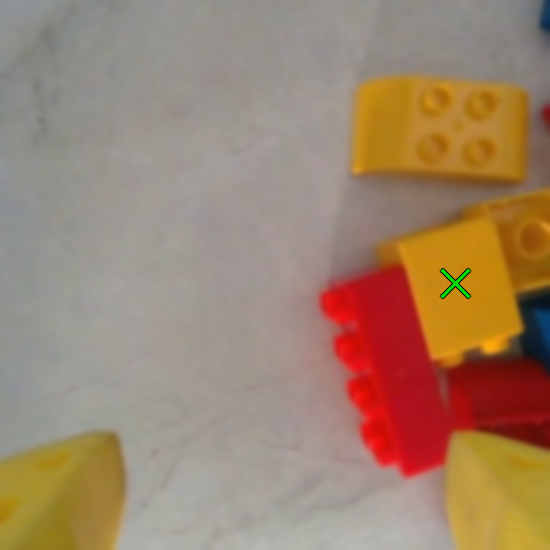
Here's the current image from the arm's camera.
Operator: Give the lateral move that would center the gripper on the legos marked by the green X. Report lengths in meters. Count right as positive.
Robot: +0.054
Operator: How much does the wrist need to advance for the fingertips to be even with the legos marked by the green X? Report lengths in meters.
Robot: 0.085
